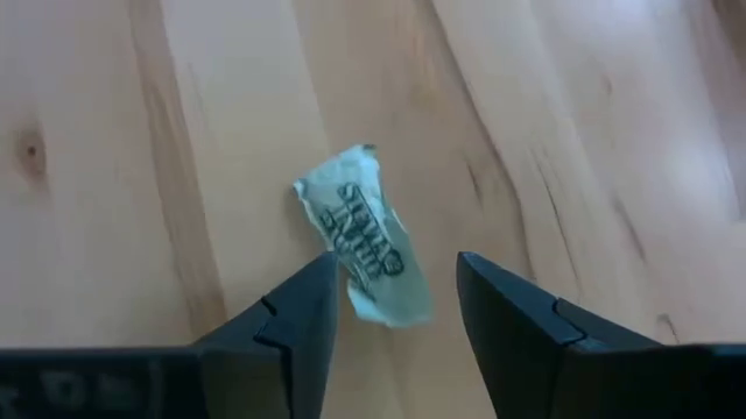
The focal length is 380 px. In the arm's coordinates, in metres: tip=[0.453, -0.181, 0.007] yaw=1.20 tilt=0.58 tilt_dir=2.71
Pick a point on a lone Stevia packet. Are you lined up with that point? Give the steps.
Lone Stevia packet: pixel (364, 236)
Spot straight below the gripper: (404, 273)
Offset right in the image ≈ -0.013 m
Offset up in the image ≈ 0.011 m
Image right, in the arm's axes = (cos(yaw), sin(yaw)) = (cos(1.20), sin(1.20)) = (0.362, 0.932)
Image up, in the arm's axes = (-sin(yaw), cos(yaw)) = (-0.932, 0.362)
Move = offset right × image right + offset up × image up = -0.013 × (0.362, 0.932) + 0.011 × (-0.932, 0.362) = (-0.015, -0.008) m
Target = tip + move = (0.453, -0.181) + (-0.015, -0.008) = (0.438, -0.189) m
Length of the move = √((-0.015)² + (-0.008)²) = 0.017 m
Lined up (within 0.02 m)? 0.017 < 0.02, so yes
